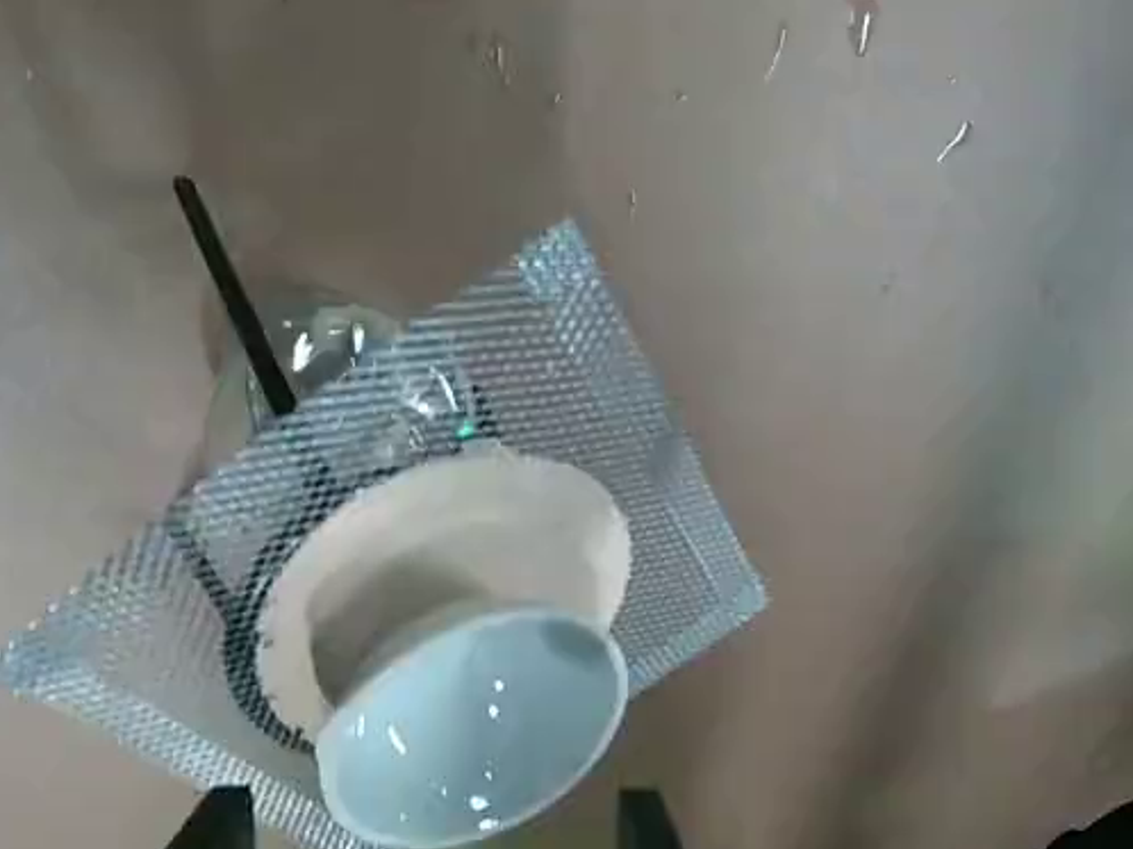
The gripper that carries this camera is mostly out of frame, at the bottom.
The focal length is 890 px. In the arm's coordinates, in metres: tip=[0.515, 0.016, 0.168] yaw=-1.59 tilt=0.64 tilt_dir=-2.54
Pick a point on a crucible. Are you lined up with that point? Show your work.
Crucible: at (465, 715)
Spot straight below the gripper: (403, 738)
Gap right in the picture ≈ 0.013 m
Gap up in the picture ≈ 0.000 m
Picture right, in the arm's axes = (cos(yaw), sin(yaw)) = (cos(-1.59), sin(-1.59)) = (-0.019, -1.000)
Picture up, in the arm's axes = (-sin(yaw), cos(yaw)) = (1.000, -0.019)
Move = gap right × picture right + gap up × picture up = 0.013 × (-0.019, -1.000) + 0.000 × (1.000, -0.019) = (0.000, -0.013) m
Goal = tip + move = (0.515, 0.016) + (0.000, -0.013) = (0.515, 0.003) m
Length of the move = √(0.000² + (-0.013)²) = 0.013 m
Lined up (within 0.02 m)? 0.013 < 0.02, so yes
